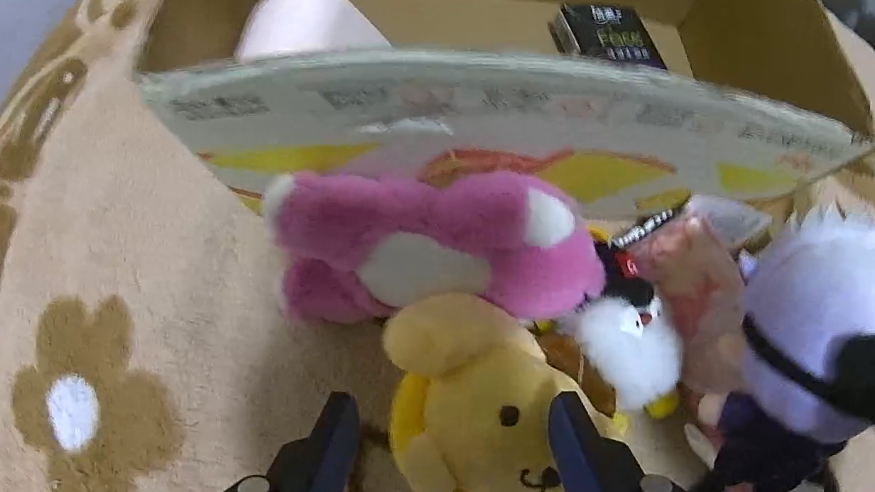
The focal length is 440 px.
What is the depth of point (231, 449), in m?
0.158
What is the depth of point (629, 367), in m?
0.149
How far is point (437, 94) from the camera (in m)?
0.098
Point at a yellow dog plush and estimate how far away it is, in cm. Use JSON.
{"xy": [474, 397], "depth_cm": 12.3}
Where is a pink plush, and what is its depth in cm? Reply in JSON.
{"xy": [371, 247], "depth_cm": 13.7}
